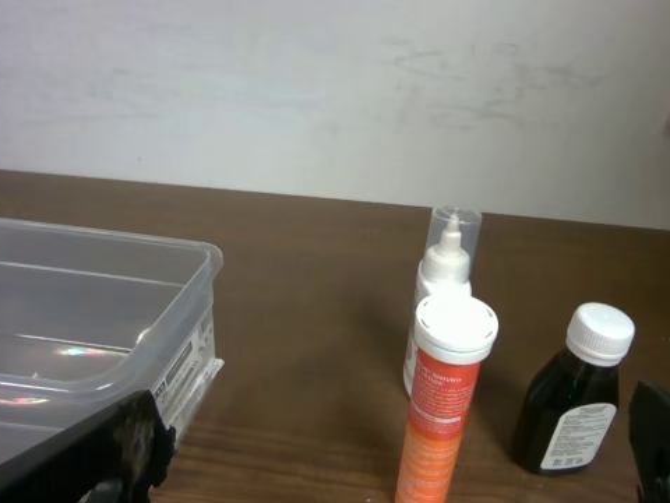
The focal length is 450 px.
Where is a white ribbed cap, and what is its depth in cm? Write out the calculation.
Pixel: (599, 329)
Edges: (586, 361), (613, 307)
Size in pixels = √((613 − 586)² + (361 − 307)²) = 60 px
True size ≈ 3.3 cm
Depth = focal length × true size ÷ size in pixels = 450 × 3.3 ÷ 60 = 24.8 cm
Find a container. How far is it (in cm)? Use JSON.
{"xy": [76, 320], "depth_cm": 33.1}
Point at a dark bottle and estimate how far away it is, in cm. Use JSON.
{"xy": [568, 411], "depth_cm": 24.7}
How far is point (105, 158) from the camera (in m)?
0.620
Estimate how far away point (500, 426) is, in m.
0.307
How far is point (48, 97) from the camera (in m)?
0.585
